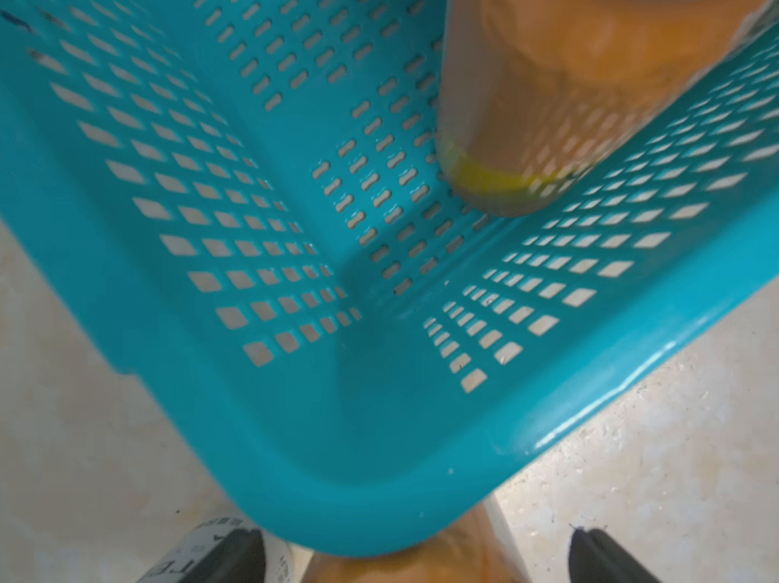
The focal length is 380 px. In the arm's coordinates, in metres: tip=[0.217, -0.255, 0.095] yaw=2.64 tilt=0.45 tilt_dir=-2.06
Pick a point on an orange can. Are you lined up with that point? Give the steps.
Orange can: pixel (574, 51)
Where the gripper would land: (404, 537)
Gap right in the picture ≈ 0.032 m
Gap up in the picture ≈ 0.097 m
Picture right, in the arm's axes = (cos(yaw), sin(yaw)) = (cos(2.64), sin(2.64)) = (-0.877, 0.481)
Picture up, in the arm's axes = (-sin(yaw), cos(yaw)) = (-0.481, -0.877)
Move = gap right · picture right + gap up · picture up = 0.032 · (-0.877, 0.481) + 0.097 · (-0.481, -0.877) = (-0.075, -0.070) m
Goal = tip + move = (0.217, -0.255) + (-0.075, -0.070) = (0.142, -0.325) m
Length of the move = √((-0.075)² + (-0.070)²) = 0.103 m
Lined up (within 0.02 m)? 0.103 ≥ 0.02, so no
